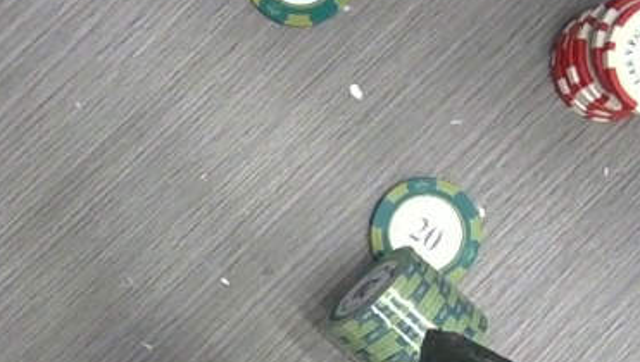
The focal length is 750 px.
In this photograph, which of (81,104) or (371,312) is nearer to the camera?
(371,312)

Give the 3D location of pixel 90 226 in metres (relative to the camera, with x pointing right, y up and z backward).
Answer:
(-0.078, -0.015, -0.246)

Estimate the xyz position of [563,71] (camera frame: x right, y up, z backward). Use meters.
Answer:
(0.084, 0.037, -0.280)

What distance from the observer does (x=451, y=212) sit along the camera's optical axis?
0.893ft

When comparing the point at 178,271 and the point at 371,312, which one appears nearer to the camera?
the point at 371,312

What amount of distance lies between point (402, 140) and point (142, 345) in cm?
11.7

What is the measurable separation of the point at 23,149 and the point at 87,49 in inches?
1.59

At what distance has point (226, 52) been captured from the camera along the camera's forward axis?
261 mm

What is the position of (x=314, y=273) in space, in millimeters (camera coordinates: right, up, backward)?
(-3, -33, -262)

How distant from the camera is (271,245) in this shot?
0.852ft

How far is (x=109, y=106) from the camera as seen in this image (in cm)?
25.1

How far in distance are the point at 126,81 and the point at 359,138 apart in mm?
84

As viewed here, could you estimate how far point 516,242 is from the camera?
11.02 inches

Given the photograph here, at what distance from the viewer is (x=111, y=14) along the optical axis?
25.4 cm

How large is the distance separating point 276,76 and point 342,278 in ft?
0.244

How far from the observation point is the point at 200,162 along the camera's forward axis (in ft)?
0.841

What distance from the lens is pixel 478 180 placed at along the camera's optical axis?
0.913ft

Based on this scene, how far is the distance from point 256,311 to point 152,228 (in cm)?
4.6

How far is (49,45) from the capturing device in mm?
248

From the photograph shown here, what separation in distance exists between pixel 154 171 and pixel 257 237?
0.139ft
